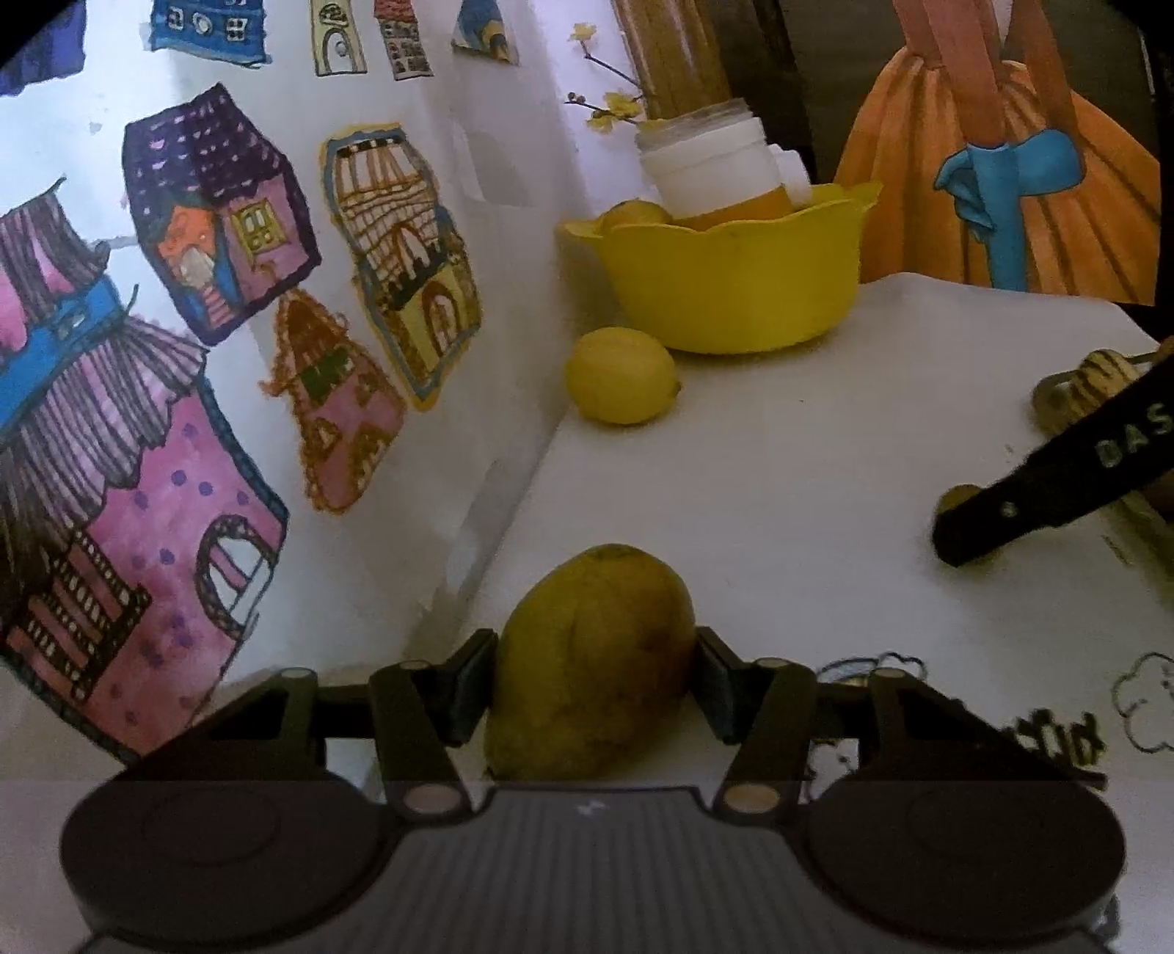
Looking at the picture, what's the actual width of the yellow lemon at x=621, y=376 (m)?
roughly 0.058m

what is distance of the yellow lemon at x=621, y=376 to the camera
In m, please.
Somewhere near 0.276m.

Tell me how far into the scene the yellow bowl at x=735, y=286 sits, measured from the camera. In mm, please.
It's about 280mm away.

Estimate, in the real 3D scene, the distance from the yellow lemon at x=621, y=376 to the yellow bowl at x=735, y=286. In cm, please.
I'd say 8.6cm.

